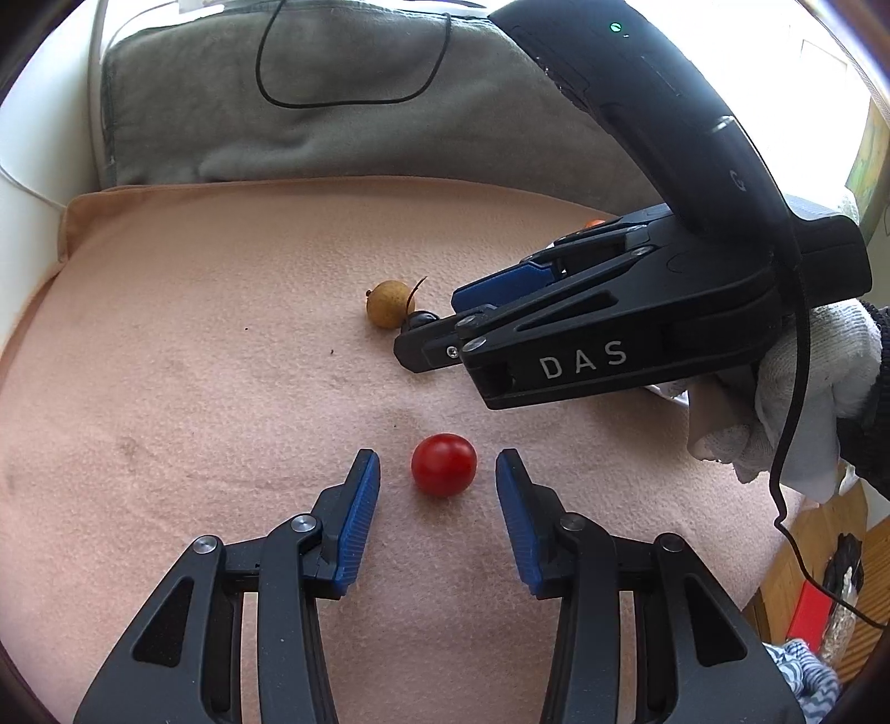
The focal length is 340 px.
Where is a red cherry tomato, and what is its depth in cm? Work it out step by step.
Pixel: (443, 461)
Opposite edges: (411, 465), (476, 465)
Size in pixels = 476 - 411 = 65 px
Physical size ≈ 2.5 cm
Distance from the camera = focal length · physical size / size in pixels = 340 · 2.5 / 65 = 13.1 cm
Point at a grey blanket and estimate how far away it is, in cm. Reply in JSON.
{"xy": [489, 131], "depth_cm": 26.7}
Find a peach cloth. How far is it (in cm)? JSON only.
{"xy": [202, 373], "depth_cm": 14.0}
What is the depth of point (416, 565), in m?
0.11
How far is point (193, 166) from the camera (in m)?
0.22
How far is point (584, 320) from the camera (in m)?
0.07
